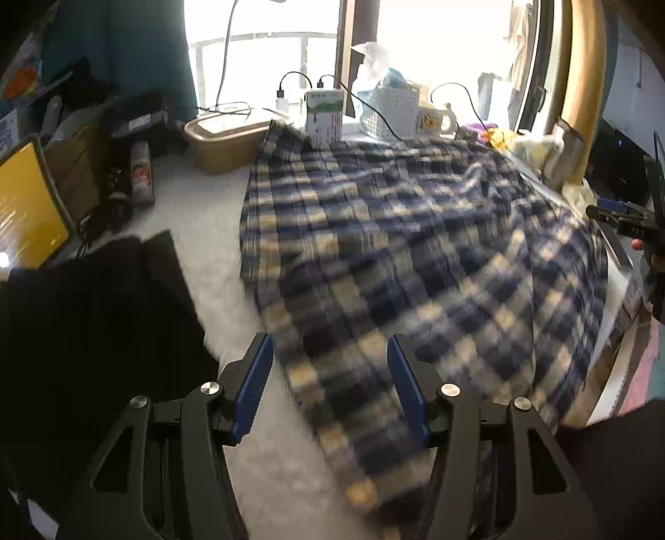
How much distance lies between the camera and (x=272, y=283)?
179mm

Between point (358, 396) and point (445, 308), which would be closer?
point (358, 396)

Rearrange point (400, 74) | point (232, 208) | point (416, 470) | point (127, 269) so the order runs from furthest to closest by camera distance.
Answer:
point (400, 74) > point (232, 208) > point (127, 269) > point (416, 470)

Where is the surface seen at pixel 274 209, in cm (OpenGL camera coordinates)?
(-5.6, 6.6, -24.9)

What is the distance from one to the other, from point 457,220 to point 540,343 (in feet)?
0.438

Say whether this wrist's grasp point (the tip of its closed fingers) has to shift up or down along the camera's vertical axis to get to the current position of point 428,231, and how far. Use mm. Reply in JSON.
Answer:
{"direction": "up", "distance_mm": 70}

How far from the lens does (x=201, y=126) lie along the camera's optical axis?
0.285 meters

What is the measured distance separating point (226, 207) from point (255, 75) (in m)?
1.789

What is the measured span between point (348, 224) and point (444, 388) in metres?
0.183

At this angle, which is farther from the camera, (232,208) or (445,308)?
(232,208)

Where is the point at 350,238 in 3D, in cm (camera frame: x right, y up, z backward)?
(1.5, 2.7, -18.7)

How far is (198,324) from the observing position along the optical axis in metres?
0.152

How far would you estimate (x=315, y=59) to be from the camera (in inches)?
55.26

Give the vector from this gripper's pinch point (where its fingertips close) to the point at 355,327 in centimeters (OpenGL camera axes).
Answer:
(1.6, 0.2, -2.5)

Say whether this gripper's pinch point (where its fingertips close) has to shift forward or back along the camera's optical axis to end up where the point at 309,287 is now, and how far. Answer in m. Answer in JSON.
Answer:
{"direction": "forward", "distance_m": 0.040}

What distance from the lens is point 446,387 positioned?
72mm

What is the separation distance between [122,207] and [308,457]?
325 mm

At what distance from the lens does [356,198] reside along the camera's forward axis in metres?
0.266

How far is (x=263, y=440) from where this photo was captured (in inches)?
4.46

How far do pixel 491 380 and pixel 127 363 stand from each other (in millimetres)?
228

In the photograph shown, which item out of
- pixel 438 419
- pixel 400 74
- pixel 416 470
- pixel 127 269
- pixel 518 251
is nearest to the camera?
pixel 438 419

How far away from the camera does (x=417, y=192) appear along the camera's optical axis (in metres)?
0.285

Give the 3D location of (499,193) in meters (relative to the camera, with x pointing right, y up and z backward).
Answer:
(0.235, 0.113, -0.282)

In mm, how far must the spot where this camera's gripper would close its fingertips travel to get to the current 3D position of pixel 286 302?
49

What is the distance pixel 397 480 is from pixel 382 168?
33.5 cm

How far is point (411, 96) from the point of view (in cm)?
36.9

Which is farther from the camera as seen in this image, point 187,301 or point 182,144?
point 182,144
